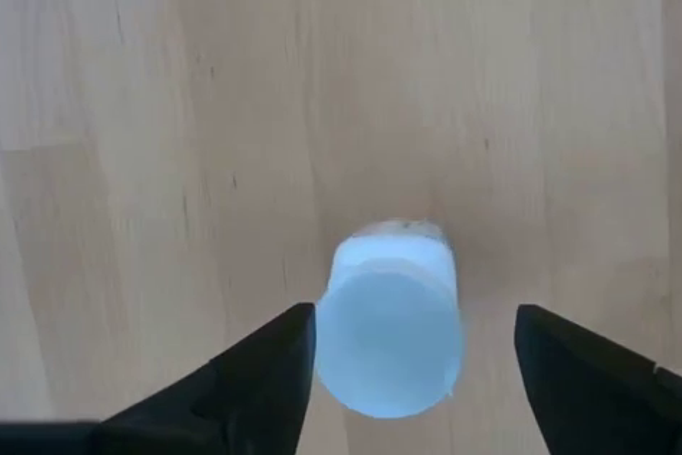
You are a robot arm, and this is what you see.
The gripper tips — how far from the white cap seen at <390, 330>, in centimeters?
0.9

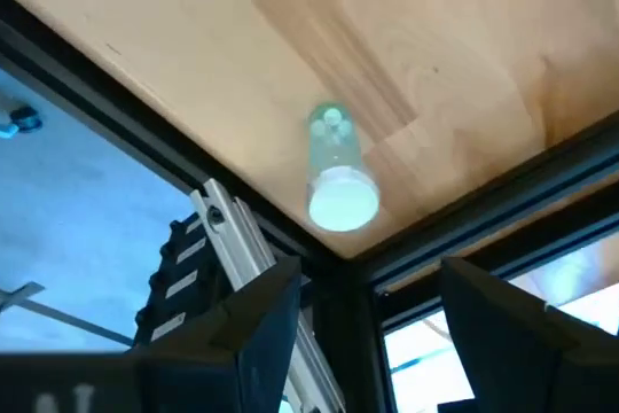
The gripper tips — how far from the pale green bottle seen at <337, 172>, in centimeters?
3.7

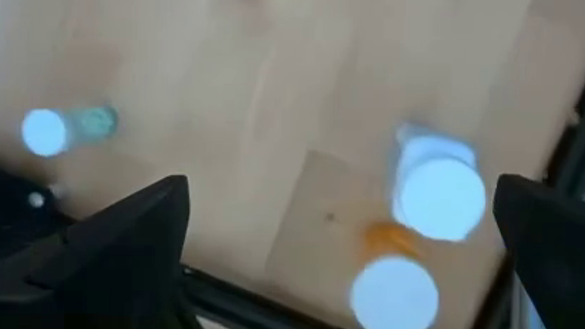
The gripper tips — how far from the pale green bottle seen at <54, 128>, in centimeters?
20.6

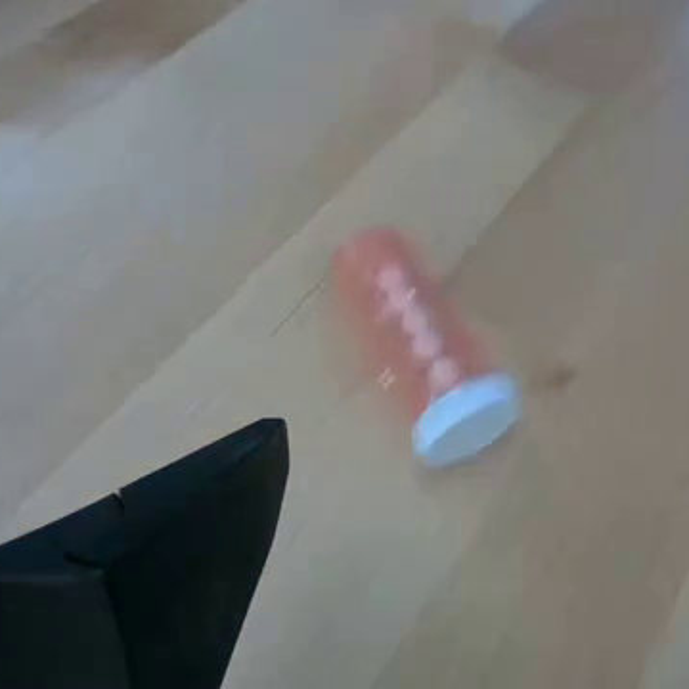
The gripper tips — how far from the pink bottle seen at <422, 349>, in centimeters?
6.7

